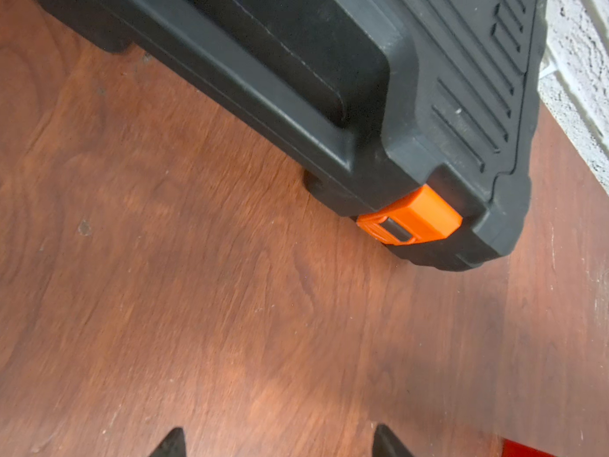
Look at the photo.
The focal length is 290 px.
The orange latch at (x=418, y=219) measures 5 cm across.
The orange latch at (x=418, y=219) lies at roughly 17 cm from the camera.
